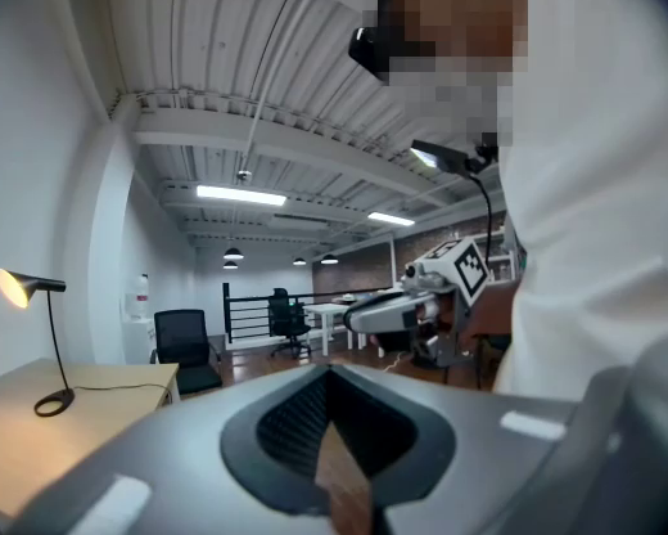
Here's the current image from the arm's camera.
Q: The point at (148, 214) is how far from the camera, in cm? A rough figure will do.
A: 210 cm
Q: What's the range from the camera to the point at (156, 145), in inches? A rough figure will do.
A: 62 in
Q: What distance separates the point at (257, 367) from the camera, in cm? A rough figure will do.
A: 238 cm
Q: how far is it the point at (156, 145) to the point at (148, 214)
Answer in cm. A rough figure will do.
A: 107 cm
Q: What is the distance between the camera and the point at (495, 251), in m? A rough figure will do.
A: 3.09 m
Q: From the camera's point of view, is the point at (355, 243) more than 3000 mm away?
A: yes
